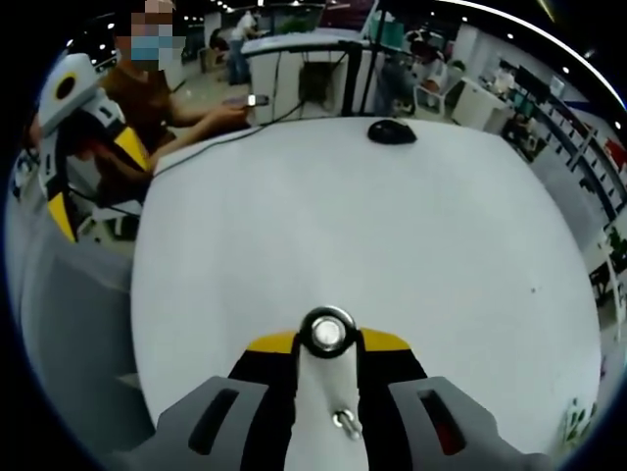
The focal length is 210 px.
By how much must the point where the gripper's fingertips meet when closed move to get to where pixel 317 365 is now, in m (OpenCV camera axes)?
(-0.007, 0.055, 0.043)

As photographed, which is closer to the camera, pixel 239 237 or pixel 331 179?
pixel 239 237

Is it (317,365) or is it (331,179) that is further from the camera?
(331,179)

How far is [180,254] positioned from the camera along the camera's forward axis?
0.215m

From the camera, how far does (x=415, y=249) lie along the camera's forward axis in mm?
239

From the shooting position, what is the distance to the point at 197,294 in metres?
0.193

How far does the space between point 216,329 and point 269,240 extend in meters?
0.115

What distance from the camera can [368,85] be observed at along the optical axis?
142.9 cm

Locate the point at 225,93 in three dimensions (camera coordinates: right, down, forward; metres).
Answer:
(-1.371, -2.110, 2.231)

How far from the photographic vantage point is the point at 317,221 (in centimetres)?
25.1

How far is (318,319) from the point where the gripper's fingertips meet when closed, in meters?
0.012

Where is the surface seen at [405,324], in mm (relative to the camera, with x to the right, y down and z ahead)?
(88, 88, 192)

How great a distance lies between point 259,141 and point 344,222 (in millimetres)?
224

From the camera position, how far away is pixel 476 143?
44.5 cm

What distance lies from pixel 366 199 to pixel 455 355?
0.754 feet

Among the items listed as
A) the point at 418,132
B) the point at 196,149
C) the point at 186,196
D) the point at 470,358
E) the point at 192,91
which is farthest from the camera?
the point at 192,91

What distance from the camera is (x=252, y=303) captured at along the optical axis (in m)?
0.195

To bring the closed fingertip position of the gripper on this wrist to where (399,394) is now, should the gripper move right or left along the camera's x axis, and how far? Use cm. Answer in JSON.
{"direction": "right", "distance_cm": 2.1}

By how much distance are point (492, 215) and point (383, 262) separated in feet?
0.874

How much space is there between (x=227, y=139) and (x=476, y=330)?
49.7 cm

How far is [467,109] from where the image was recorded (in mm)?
1878

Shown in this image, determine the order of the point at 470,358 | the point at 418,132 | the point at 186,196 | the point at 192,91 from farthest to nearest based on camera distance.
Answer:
the point at 192,91, the point at 418,132, the point at 186,196, the point at 470,358

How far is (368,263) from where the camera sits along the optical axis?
8.91 inches

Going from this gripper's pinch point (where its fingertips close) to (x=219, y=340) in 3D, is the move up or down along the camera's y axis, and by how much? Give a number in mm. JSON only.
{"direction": "down", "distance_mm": 38}

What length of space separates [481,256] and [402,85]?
5.989 feet

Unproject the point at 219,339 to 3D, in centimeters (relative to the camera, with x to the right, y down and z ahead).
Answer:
(-10.0, 9.8, 17.3)
